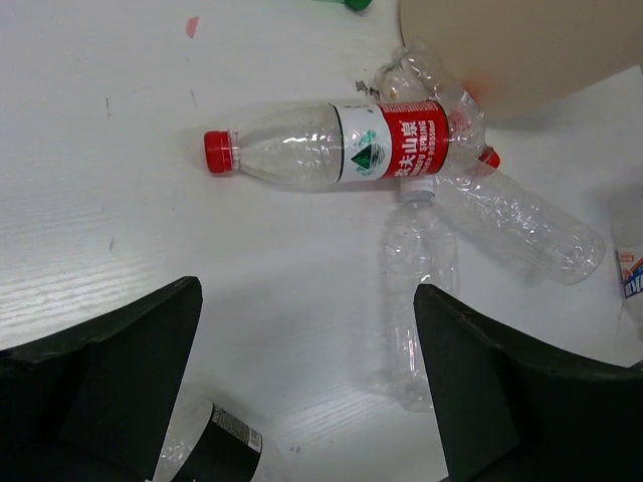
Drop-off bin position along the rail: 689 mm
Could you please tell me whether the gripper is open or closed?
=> It is open.
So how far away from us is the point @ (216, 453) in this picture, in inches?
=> 9.3 in
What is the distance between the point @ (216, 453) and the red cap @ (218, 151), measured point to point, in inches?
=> 8.0 in
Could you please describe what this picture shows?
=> Several clear plastic bottles lie on a white surface, seen from above between the two black fingers of a gripper.
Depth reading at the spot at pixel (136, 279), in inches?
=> 11.0 in
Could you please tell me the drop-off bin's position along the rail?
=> 689 mm
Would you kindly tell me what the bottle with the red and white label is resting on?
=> Other clear plastic bottles
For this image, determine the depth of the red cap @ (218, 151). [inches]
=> 11.5 in
